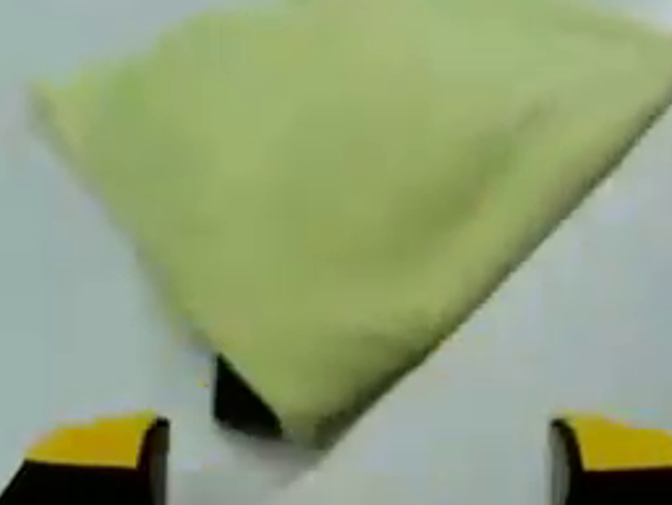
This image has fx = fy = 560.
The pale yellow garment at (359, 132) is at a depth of 0.200 meters.
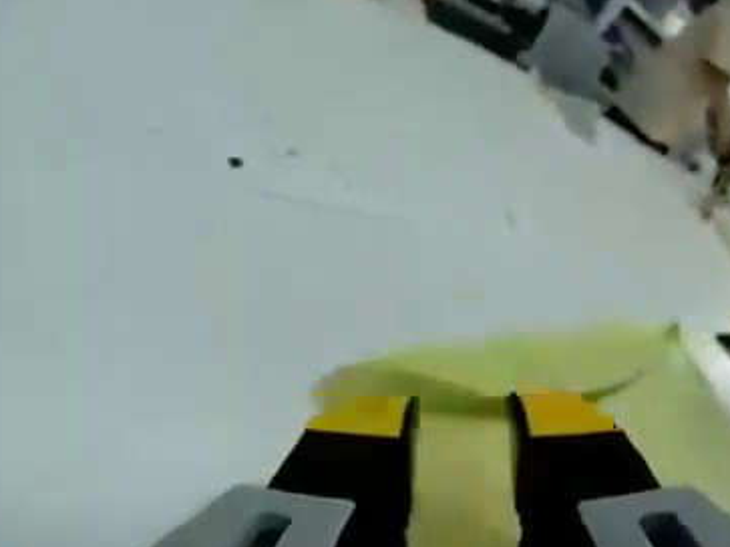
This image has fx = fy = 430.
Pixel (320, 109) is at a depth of 0.331 meters.
